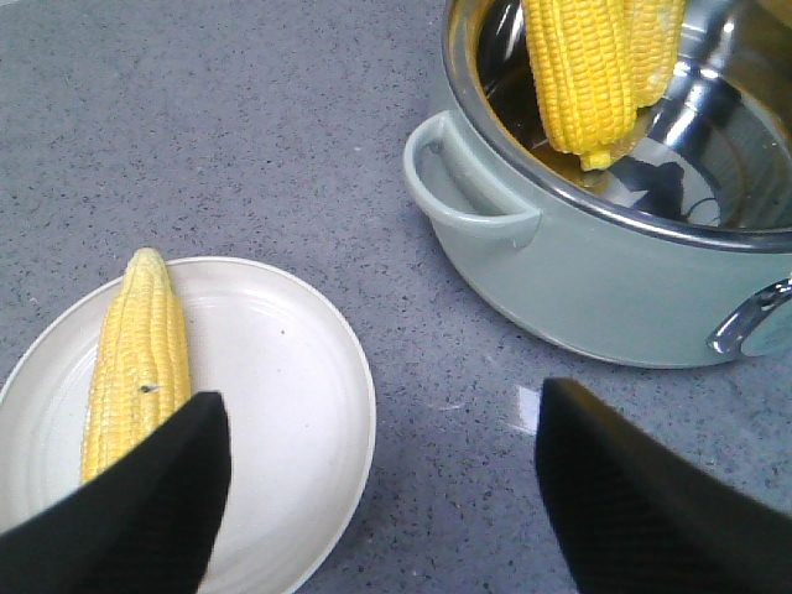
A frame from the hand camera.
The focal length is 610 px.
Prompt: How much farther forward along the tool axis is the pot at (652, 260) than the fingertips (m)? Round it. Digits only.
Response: 0.13

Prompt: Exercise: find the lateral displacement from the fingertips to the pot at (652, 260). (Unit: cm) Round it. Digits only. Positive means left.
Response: -11

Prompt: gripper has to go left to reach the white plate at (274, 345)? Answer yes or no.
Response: Yes

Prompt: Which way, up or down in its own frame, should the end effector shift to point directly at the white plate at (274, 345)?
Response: down

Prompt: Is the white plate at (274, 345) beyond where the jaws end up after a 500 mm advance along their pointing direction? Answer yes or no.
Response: No

